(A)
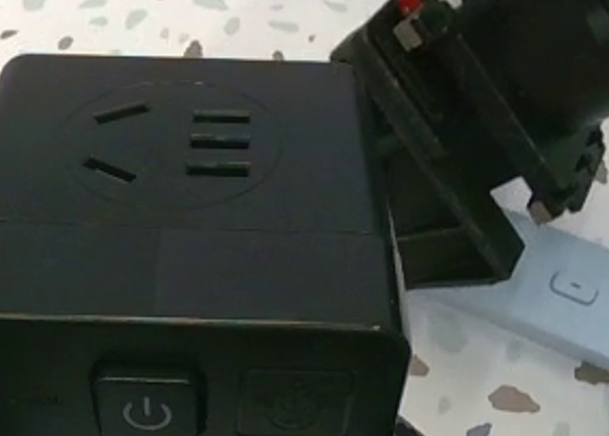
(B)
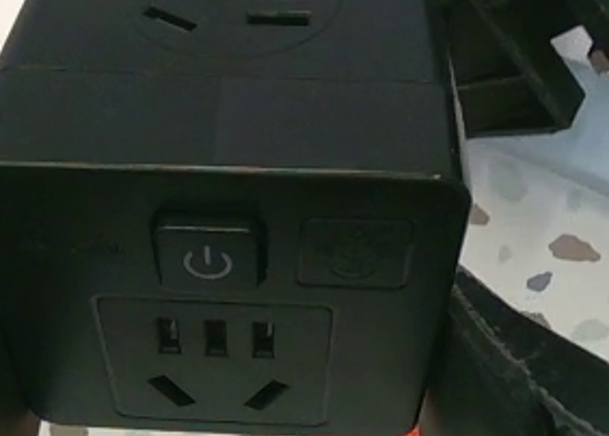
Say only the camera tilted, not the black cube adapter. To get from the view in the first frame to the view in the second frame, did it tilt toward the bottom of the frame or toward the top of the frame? toward the bottom of the frame
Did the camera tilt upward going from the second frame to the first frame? yes
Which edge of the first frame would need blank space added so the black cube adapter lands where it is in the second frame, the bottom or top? bottom
